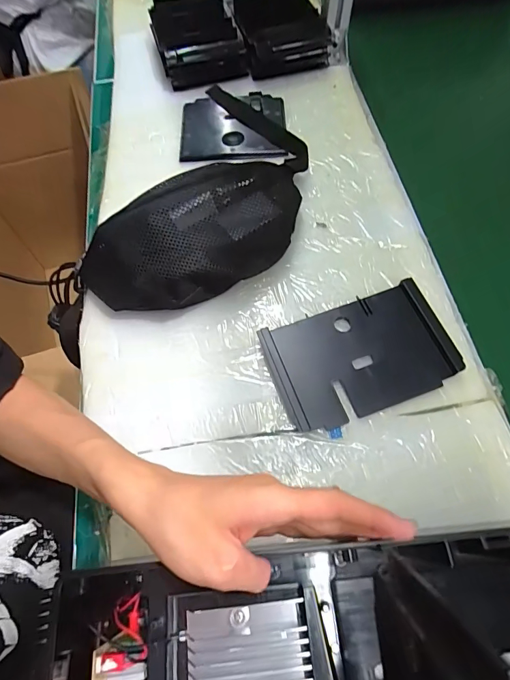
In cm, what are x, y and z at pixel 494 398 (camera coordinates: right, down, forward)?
(24.5, 6.0, 39.8)

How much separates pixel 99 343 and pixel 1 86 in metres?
1.06

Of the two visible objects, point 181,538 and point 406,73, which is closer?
point 181,538

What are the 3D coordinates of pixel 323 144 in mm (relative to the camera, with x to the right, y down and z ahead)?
(97, -276, 550)

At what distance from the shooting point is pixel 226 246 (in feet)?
1.39

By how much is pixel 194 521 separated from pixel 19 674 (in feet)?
0.72

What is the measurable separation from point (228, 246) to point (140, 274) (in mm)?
100

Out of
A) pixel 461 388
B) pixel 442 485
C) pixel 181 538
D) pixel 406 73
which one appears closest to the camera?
pixel 181 538

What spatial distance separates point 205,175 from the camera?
0.42m

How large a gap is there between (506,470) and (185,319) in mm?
359

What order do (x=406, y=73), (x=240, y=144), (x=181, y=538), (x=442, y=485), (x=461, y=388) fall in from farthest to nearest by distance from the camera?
(x=406, y=73), (x=240, y=144), (x=461, y=388), (x=442, y=485), (x=181, y=538)

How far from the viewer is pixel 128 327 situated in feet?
1.50

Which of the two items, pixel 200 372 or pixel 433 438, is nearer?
pixel 433 438

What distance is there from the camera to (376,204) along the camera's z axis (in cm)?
51.0

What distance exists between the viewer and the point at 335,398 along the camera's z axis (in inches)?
15.85

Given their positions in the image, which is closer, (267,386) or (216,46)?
(267,386)

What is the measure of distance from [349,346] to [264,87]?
469mm

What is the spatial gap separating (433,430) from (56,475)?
13.43 inches

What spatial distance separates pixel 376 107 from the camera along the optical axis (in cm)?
83.7

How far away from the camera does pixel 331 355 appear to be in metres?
0.42

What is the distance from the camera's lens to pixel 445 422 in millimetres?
388

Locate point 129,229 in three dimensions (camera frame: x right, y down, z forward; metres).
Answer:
(-0.132, -0.117, 0.411)

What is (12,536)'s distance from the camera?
0.32m
